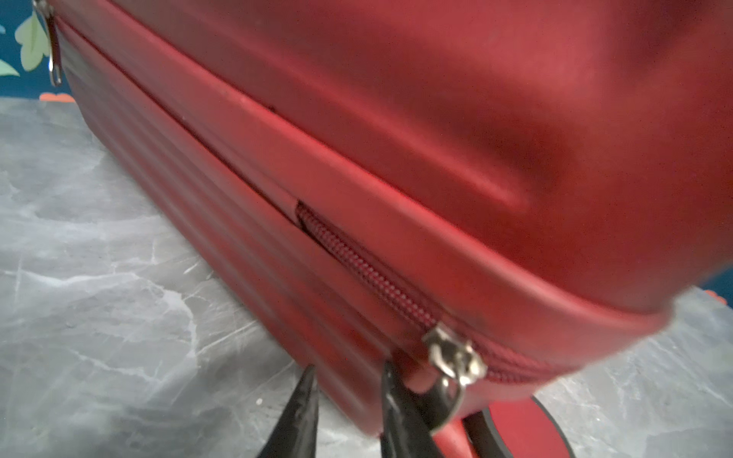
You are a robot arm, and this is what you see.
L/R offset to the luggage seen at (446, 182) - right 2cm
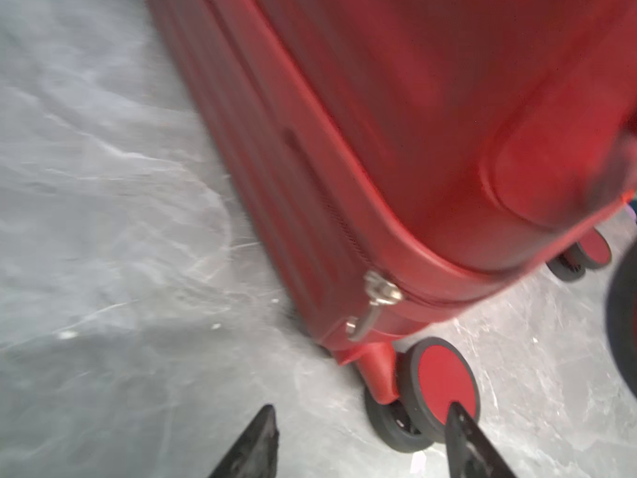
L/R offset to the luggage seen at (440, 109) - right 2cm
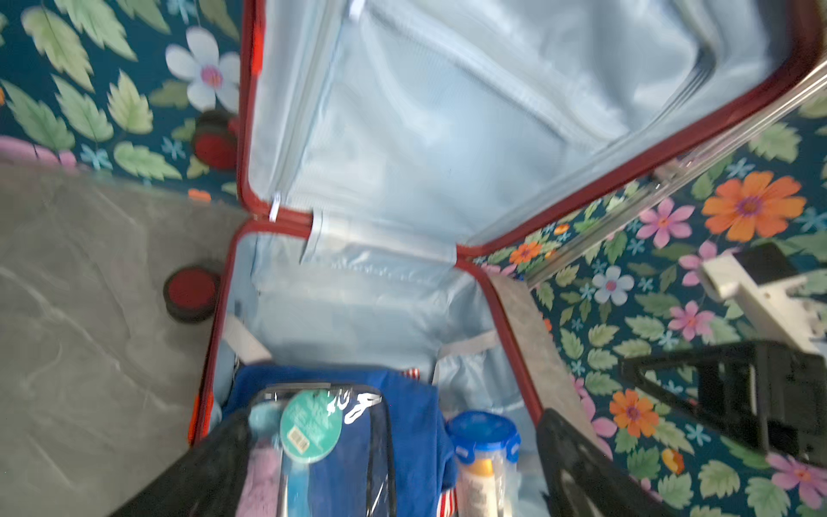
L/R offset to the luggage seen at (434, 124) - right 4cm
